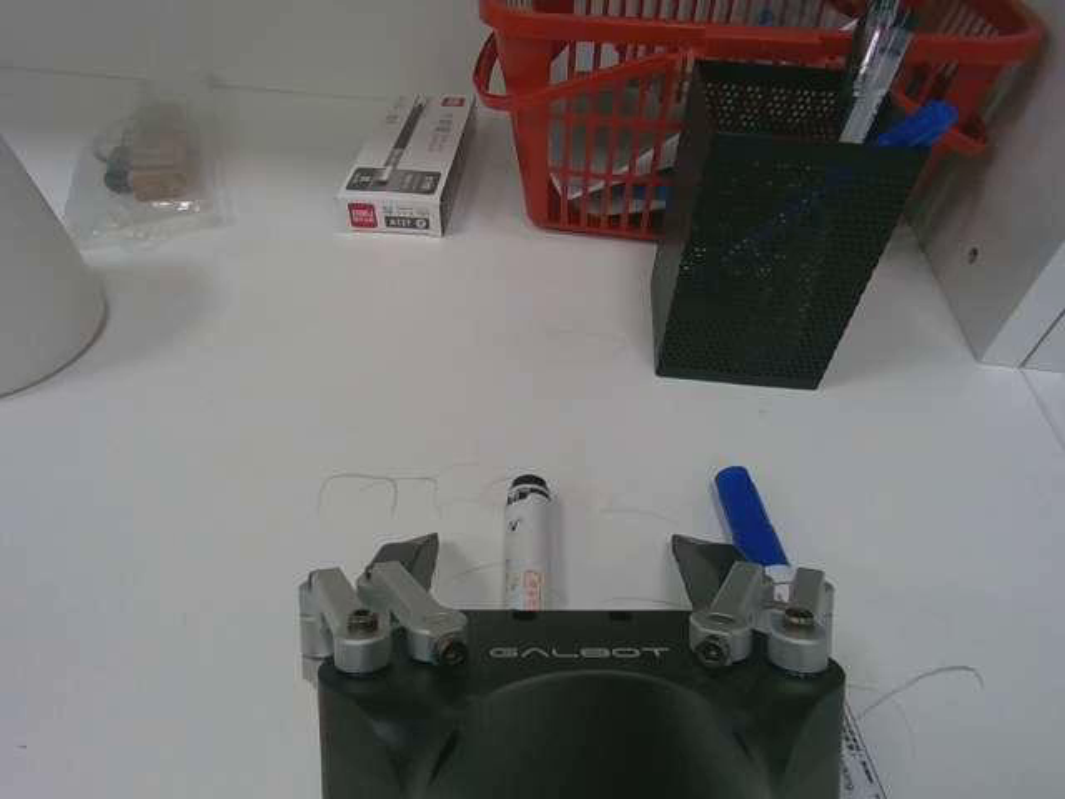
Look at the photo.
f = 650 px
**Question:** Please identify which of the small white box and the white marker pen near column 528, row 546 is nearest the camera.
**Answer:** white marker pen

**Question:** For this image, determine the depth of the blue pen near column 749, row 518. [m] Digits only.
**Answer:** 0.22

**Question:** Please give distance of the small white box from the white marker pen near column 528, row 546. [m] Digits only.
**Answer:** 0.25

